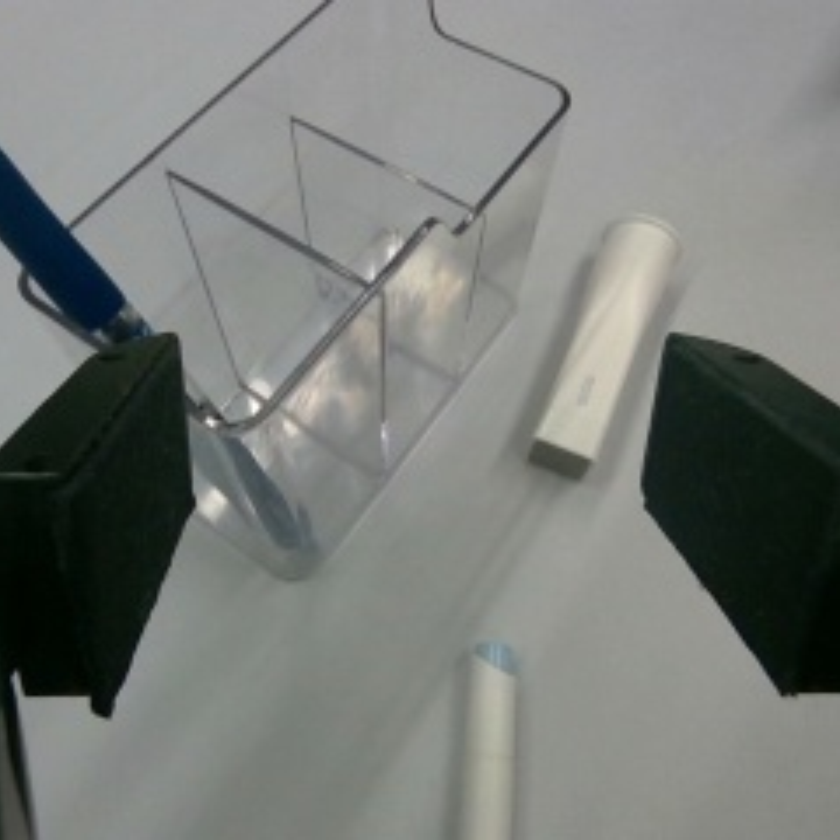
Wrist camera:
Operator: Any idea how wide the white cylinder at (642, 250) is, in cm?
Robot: 1.9
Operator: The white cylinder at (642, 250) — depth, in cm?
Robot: 24.3
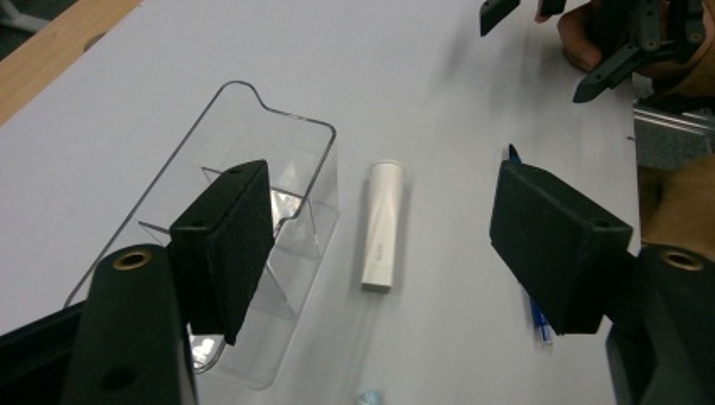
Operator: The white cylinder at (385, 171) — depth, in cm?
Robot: 25.4
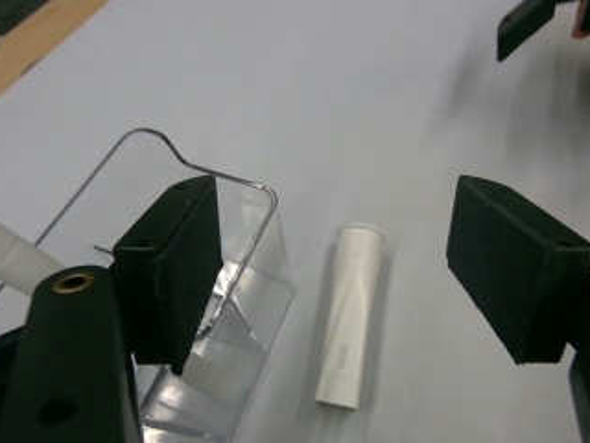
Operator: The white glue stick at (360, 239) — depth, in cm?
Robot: 20.7
